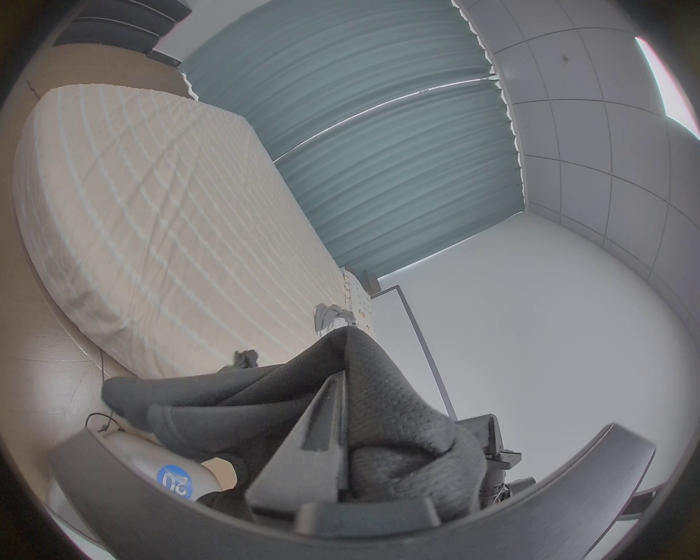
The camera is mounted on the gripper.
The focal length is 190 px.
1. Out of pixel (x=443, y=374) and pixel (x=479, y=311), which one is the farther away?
pixel (x=479, y=311)
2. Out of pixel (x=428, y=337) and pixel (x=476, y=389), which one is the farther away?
pixel (x=428, y=337)
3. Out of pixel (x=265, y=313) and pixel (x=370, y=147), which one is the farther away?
pixel (x=370, y=147)
